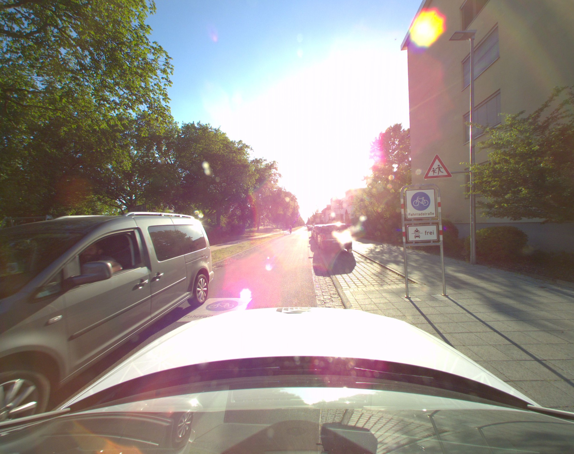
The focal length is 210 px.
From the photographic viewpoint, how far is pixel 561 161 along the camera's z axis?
4.85m

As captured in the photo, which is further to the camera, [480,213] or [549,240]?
[549,240]

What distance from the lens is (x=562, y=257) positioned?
5.98 meters

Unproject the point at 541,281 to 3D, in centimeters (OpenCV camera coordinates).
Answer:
(540, 119, 463)

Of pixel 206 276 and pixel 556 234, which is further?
pixel 556 234

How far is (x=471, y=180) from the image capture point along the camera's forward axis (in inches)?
258

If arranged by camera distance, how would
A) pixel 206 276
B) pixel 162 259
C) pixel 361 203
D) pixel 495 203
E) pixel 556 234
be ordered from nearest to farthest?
1. pixel 162 259
2. pixel 206 276
3. pixel 495 203
4. pixel 556 234
5. pixel 361 203

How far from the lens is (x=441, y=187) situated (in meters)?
13.2

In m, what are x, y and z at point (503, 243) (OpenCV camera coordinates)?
(6.22, 0.52, 6.28)

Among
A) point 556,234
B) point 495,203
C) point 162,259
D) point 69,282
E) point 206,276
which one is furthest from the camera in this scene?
point 556,234

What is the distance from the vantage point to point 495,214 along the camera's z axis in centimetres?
625

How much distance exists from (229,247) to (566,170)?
16.1 m

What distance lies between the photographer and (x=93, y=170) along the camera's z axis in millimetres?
9816

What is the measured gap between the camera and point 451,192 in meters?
12.3

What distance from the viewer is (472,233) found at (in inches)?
261

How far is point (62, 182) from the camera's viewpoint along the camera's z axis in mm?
19074

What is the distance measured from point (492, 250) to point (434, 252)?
2.34 m

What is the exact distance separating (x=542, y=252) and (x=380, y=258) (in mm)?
4522

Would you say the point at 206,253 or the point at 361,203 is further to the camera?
the point at 361,203

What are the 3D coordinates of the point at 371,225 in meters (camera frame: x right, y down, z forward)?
(7.32, 0.00, 19.61)

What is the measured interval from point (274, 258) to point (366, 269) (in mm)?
4720

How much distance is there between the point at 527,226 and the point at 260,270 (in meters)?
10.0

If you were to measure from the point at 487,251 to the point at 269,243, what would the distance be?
54.1 feet
